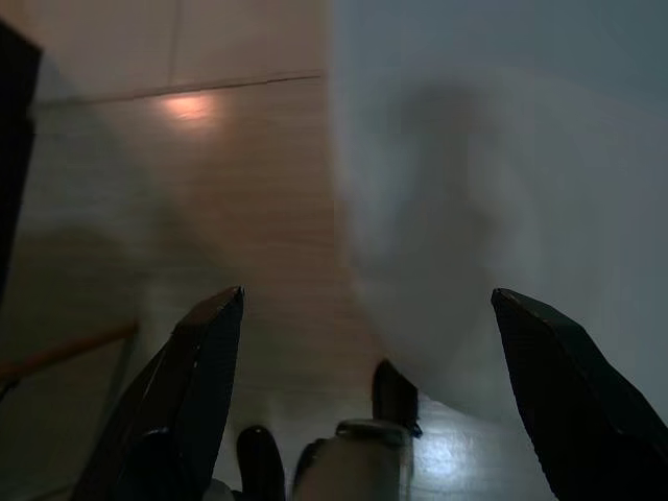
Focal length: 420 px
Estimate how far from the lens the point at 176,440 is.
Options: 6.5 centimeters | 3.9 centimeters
6.5 centimeters
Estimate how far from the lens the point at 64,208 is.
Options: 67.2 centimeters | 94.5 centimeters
94.5 centimeters
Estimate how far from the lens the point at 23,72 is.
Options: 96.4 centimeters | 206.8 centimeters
96.4 centimeters
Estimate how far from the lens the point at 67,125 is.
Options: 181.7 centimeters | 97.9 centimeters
97.9 centimeters
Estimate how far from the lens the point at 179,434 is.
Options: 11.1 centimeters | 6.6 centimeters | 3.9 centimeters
6.6 centimeters
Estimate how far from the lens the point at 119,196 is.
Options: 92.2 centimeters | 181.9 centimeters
92.2 centimeters
